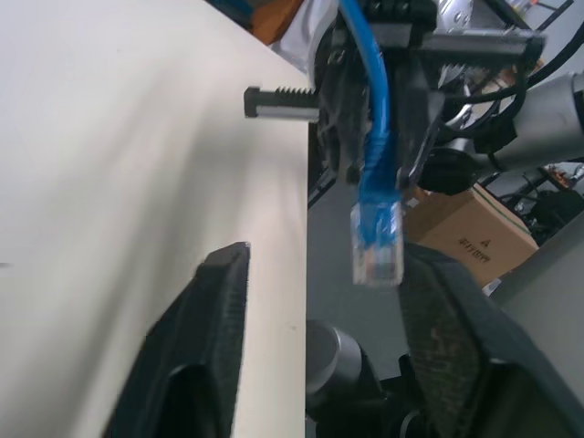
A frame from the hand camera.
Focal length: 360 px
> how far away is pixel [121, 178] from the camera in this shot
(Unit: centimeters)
Its depth is about 23.6 centimeters.
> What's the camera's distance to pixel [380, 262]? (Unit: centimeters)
Pixel [380, 262] sits about 8.1 centimeters away.
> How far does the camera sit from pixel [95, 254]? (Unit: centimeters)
Maybe 19.1 centimeters.
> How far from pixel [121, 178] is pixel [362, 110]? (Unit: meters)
My estimate is 0.188 meters.
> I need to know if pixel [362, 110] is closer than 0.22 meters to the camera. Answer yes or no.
yes
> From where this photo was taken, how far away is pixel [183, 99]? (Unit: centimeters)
It's about 34.3 centimeters away.
